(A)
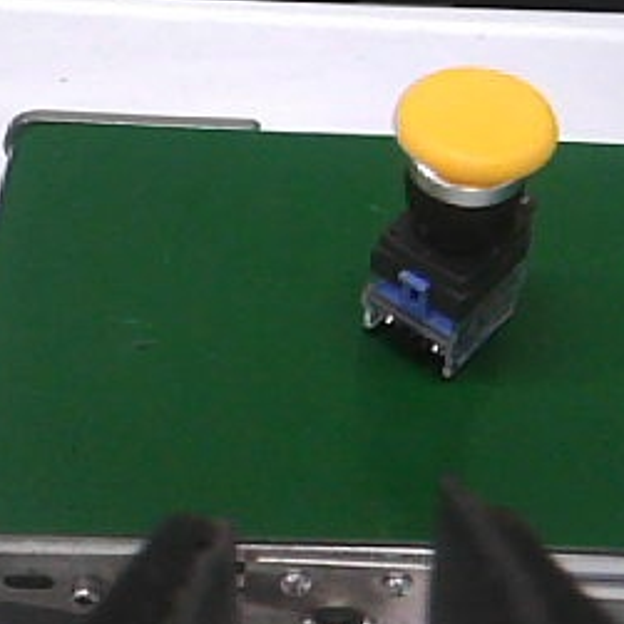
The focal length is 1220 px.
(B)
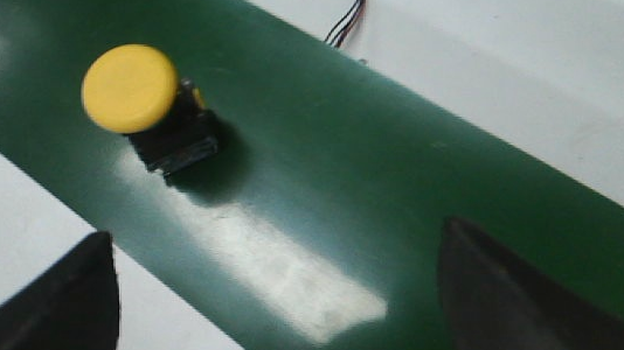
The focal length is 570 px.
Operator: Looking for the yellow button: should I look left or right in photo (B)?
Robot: left
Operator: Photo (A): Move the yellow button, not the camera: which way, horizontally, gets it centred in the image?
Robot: left
